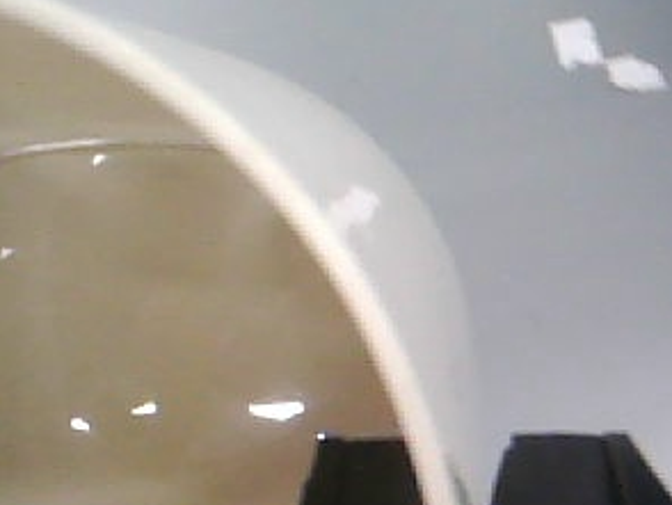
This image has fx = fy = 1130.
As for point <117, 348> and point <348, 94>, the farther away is point <348, 94>.
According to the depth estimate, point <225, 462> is 19 cm from the camera.
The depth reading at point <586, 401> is 110 cm.
